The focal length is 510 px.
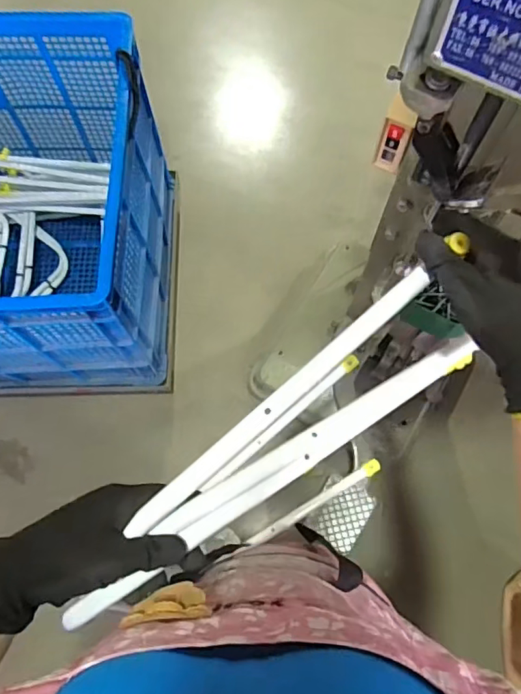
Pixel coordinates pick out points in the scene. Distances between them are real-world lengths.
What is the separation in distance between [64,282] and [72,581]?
126.8 centimetres

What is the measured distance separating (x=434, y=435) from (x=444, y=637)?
498 mm

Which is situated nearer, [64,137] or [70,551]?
[70,551]

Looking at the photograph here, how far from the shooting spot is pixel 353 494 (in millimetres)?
1210

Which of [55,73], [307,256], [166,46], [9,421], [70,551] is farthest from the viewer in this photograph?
[166,46]

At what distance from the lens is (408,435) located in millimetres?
1388

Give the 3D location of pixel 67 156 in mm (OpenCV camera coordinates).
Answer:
(-564, -556, 1488)

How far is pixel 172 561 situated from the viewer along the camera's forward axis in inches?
14.35

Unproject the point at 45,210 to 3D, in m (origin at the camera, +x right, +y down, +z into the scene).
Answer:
(-0.631, -0.400, 1.495)

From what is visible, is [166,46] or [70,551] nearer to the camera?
[70,551]

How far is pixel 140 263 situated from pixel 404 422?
80.0 centimetres

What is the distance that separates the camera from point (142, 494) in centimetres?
36.9

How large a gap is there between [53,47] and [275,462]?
1.202m

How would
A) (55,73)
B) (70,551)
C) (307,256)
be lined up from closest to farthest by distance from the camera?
(70,551) → (55,73) → (307,256)

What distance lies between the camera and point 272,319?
5.357 feet

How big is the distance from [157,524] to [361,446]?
3.250 feet

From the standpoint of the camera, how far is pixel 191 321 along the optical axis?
5.585 feet

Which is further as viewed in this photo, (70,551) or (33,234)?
(33,234)

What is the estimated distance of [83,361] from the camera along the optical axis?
4.006 ft

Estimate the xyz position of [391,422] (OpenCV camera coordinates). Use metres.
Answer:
(0.346, 0.199, 1.350)

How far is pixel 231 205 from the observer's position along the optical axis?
5.838 ft

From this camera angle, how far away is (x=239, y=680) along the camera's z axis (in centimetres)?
21.1

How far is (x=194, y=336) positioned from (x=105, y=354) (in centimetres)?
54.1
